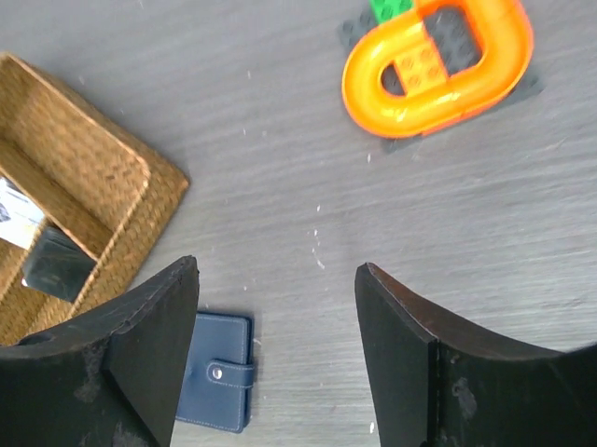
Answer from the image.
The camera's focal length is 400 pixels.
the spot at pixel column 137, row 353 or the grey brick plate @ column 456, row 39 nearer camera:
The spot at pixel column 137, row 353
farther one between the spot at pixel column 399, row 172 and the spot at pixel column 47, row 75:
The spot at pixel column 47, row 75
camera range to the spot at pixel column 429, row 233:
34.0 centimetres
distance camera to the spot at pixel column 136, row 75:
43.7 centimetres
